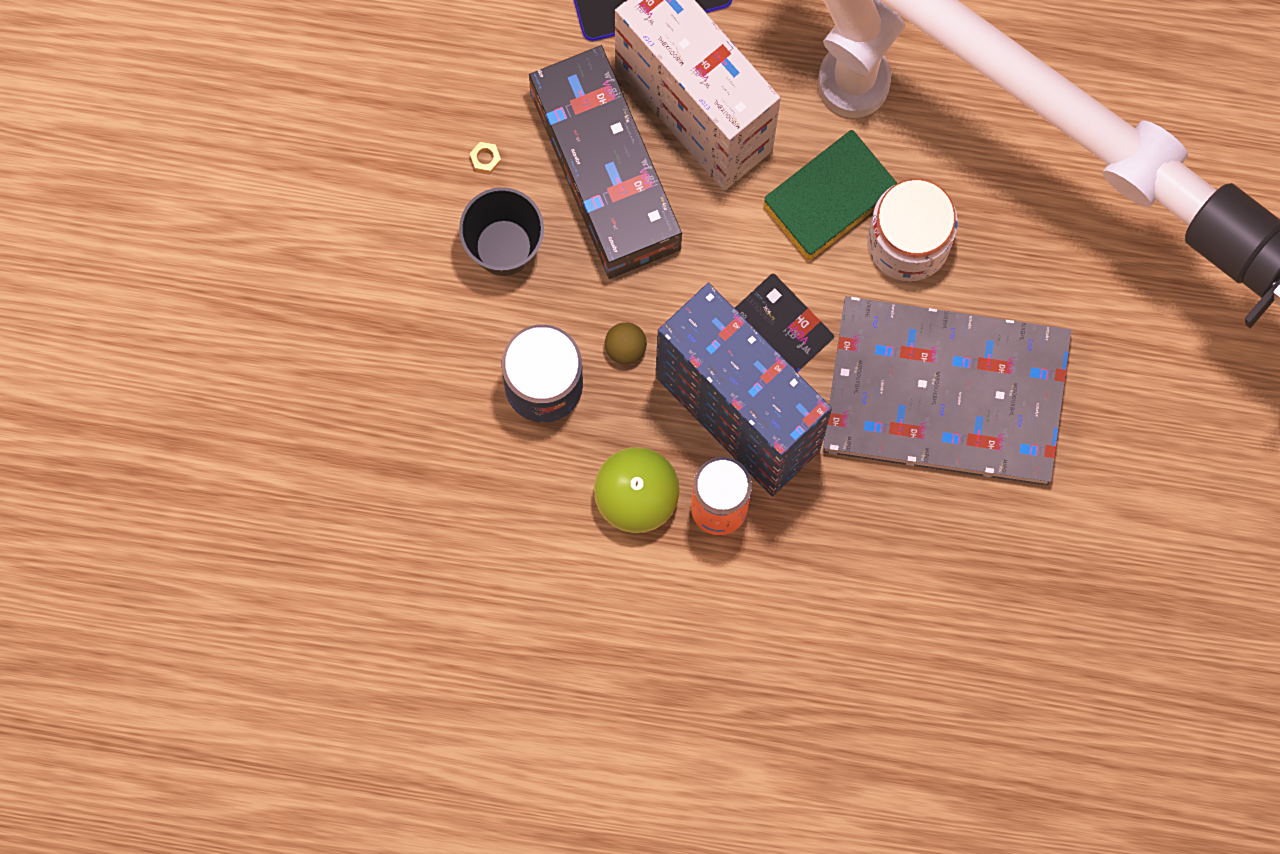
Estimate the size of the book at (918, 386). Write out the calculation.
Physical size ≈ 21.6 cm
Edges: (833, 374), (1060, 407)
Apparent size = √((1060 - 833)² + (407 - 374)²) = 229 px
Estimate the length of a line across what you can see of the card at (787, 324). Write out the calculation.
Physical size ≈ 8.5 cm
Edges: (754, 290), (816, 354)
Apparent size = √((816 - 754)² + (354 - 290)²) = 89 px
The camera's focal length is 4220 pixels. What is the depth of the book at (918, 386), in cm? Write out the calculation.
Distance = focal length · physical size / apparent size = 4220 · 21.6 / 229 = 398.0 cm
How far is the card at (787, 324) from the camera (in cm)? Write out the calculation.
Distance = focal length · physical size / apparent size = 4220 · 8.5 / 89 = 403.0 cm
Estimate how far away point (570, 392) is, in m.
3.88
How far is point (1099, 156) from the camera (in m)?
3.71
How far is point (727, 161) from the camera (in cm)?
390.1
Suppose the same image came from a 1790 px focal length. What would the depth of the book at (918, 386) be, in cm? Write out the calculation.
Distance = focal length · physical size / apparent size = 1790 · 21.6 / 229 = 168.8 cm
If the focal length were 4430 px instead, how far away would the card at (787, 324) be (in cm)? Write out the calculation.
Distance = focal length · physical size / apparent size = 4430 · 8.5 / 89 = 423.1 cm
